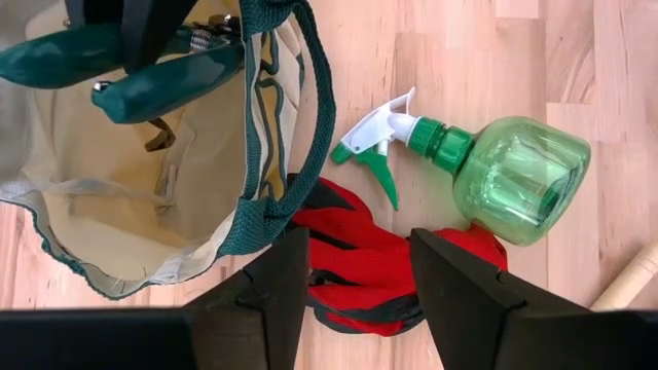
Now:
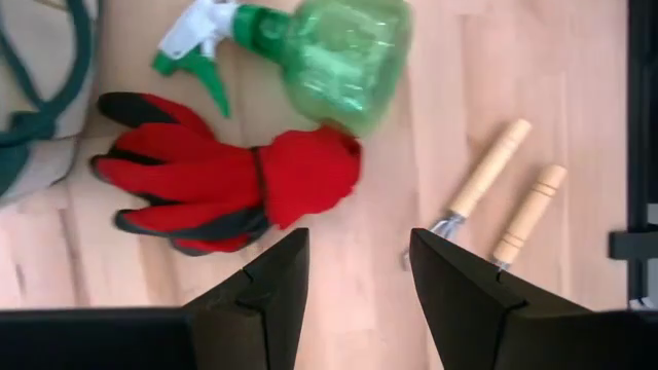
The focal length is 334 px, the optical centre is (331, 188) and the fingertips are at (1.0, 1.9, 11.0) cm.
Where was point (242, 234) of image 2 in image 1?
[400, 320]
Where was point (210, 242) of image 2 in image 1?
[371, 323]
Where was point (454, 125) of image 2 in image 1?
[589, 239]
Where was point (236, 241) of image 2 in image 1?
[394, 326]
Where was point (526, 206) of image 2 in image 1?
out of view
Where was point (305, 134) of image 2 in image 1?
[462, 233]
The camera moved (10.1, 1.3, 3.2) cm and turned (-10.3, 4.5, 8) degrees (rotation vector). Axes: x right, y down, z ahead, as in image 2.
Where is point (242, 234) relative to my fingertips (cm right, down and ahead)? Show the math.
Same point in image 1: (400, 320)
Lens distortion: small
Corrected for the turn = (400, 320) rotated by (10.3, -4.5, -8) degrees = (383, 245)
Parallax in x = 383 − 242 = 141 px
Pixels from centre = 383 − 331 = 52 px
Depth = (focal length × move right − pixels from centre × move ahead) ÷ parallax = (334 × 10.1 − 52 × 3.2) ÷ 141 = (3373.4 − 166.4) ÷ 141 = 3207 ÷ 141 = 22.7 cm
Right of the camera = (x − centre x) × depth ÷ focal length = (242 − 331) × 22.7 ÷ 334 = -6.0 cm
Down from the camera = (y − centre y) × depth ÷ focal length = (234 − 188) × 22.7 ÷ 334 = 3.1 cm
From the fingertips = (right, down, depth) − fingertips = (-6.0, 3.1, 22.7) − (1.0, 1.9, 11.0) = (-7.0, 1.2, 11.7) cm
If I closed now, would that point be between the fingertips? no
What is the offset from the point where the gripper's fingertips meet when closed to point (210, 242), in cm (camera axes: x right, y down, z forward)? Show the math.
Same point in image 1: (371, 323)
Lens distortion: small
Corrected for the turn = (371, 323) rotated by (10.3, -4.5, -8) degrees = (356, 252)
Parallax in x = 356 − 210 = 146 px
Pixels from centre = 356 − 331 = 25 px
Depth = (focal length × move right − pixels from centre × move ahead) ÷ parallax = (334 × 10.1 − 25 × 3.2) ÷ 146 = (3373.4 − 80) ÷ 146 = 3293.4 ÷ 146 = 22.6 cm
Right of the camera = (x − centre x) × depth ÷ focal length = (210 − 331) × 22.6 ÷ 334 = -8.2 cm
Down from the camera = (y − centre y) × depth ÷ focal length = (242 − 188) × 22.6 ÷ 334 = 3.7 cm
From the fingertips = (right, down, depth) − fingertips = (-8.2, 3.7, 22.6) − (1.0, 1.9, 11.0) = (-9.2, 1.8, 11.6) cm
If I closed now, would that point be between the fingertips? no
